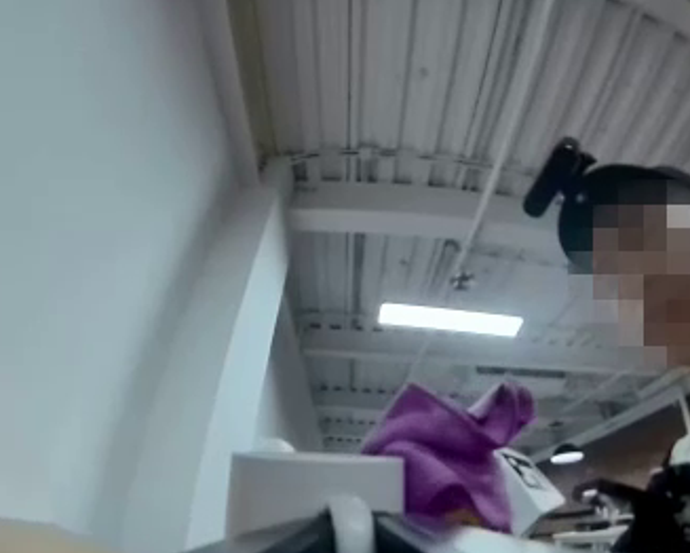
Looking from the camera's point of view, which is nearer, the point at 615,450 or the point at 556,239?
the point at 556,239

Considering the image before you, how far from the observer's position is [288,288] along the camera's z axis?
3092mm

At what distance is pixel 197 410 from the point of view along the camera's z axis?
3.256 ft

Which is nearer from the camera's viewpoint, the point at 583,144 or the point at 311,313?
the point at 583,144

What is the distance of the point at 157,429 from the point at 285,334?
2118 mm

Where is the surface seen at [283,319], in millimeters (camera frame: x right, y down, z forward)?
(-568, 390, 2902)

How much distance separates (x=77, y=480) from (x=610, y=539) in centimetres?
323.7

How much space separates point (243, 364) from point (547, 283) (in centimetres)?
292.1

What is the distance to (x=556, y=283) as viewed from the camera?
9.394 feet

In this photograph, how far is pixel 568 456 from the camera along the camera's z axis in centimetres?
393.7

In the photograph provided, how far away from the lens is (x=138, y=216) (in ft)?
3.315

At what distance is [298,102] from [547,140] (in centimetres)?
158.7

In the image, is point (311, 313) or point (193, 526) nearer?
point (193, 526)

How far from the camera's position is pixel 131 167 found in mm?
968

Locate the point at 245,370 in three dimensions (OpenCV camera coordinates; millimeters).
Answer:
(-454, 414, 1352)

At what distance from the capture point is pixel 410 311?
2388mm

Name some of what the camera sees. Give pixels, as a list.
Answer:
- cloth [446, 448]

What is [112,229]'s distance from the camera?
2.912 ft
